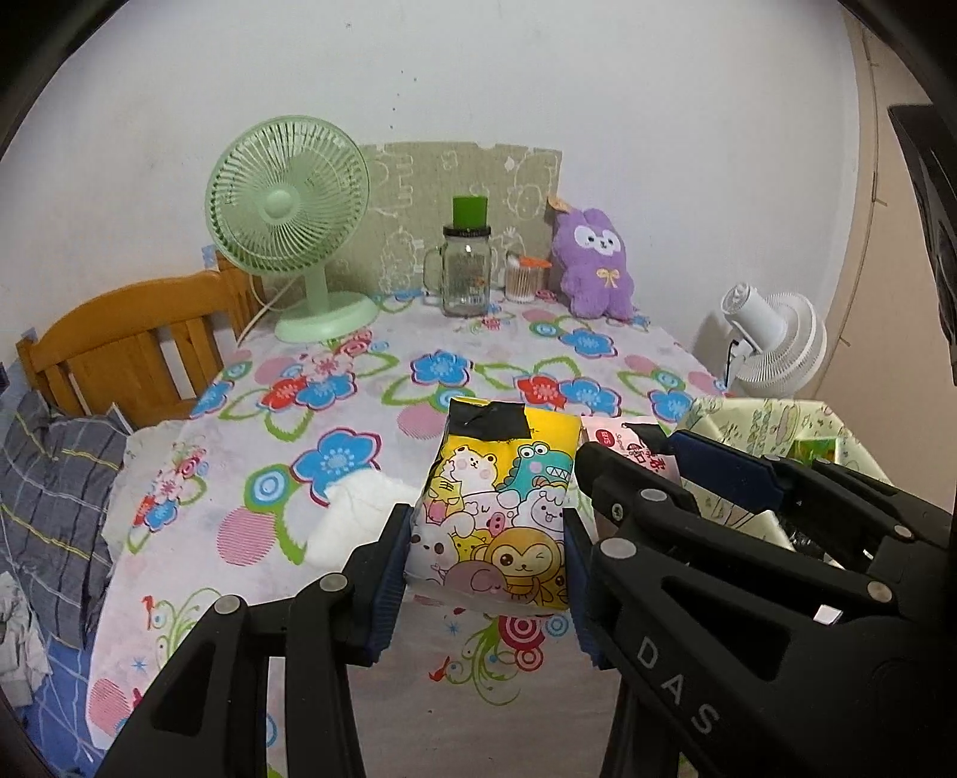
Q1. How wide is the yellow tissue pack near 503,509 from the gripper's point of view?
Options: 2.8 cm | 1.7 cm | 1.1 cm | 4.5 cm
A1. 4.5 cm

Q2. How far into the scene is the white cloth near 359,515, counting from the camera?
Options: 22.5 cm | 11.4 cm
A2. 22.5 cm

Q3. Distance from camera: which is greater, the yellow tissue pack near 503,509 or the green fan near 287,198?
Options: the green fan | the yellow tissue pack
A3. the green fan

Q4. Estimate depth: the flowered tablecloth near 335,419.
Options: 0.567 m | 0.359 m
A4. 0.359 m

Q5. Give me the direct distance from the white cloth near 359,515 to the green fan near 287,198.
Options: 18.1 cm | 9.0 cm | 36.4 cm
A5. 36.4 cm

